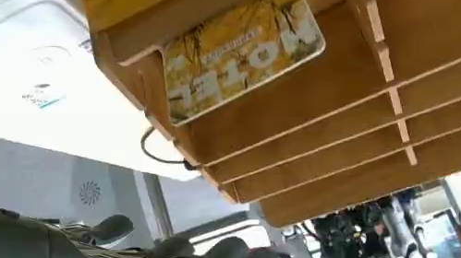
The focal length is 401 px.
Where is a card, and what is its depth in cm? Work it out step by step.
Position in the image: (242, 51)
Endpoints: (165, 88), (311, 11)
Span in the image = sqrt((311 - 165)^2 + (88 - 11)^2) = 165 px
True span ≈ 5.5 cm
Depth = focal length * true span / span in the image = 401 * 5.5 / 165 = 13.4 cm
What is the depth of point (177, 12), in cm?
15.2
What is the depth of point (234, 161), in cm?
22.6
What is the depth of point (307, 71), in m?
0.202
